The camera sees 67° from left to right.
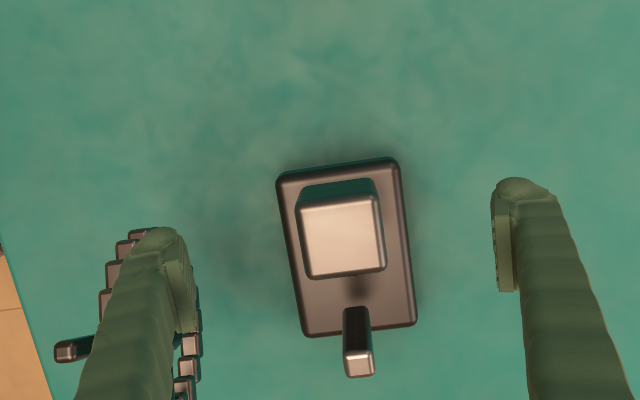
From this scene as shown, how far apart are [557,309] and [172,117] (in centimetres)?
30.5

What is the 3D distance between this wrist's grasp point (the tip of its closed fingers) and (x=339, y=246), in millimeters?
48

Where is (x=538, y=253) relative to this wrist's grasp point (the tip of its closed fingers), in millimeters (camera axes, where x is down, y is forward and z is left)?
(-3, -80, -60)

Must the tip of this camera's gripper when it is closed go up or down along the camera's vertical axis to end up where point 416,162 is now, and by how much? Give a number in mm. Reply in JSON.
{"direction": "up", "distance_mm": 48}

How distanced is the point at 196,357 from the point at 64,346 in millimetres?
130

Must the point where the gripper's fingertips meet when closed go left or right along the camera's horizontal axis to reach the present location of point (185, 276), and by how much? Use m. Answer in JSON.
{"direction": "left", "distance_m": 0.064}

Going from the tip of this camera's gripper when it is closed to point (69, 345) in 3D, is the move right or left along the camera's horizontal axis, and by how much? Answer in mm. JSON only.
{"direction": "left", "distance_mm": 107}

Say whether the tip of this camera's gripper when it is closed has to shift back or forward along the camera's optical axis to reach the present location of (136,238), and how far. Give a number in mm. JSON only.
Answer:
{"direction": "forward", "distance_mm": 34}

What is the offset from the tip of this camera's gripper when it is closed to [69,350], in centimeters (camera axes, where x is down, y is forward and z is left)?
(3.9, -4.2, 10.7)

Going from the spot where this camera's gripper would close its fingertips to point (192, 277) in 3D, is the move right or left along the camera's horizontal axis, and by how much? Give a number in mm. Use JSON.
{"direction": "left", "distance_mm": 69}

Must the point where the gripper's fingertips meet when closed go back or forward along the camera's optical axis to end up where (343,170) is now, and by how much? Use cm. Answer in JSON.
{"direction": "forward", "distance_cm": 10.4}

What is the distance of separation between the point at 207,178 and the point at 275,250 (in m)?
0.076

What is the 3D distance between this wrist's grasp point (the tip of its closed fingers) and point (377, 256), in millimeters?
55

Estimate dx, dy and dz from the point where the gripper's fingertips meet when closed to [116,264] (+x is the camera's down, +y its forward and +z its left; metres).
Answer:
(0.012, 0.007, 0.109)

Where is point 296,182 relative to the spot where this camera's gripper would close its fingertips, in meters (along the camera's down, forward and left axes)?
(-0.032, 0.106, 0.025)

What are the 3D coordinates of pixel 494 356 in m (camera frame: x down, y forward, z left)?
(0.127, 0.395, -0.142)

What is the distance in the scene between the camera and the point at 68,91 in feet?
1.172

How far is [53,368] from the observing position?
0.417 meters

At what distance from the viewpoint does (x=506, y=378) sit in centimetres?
40.0

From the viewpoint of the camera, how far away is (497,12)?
1.085ft
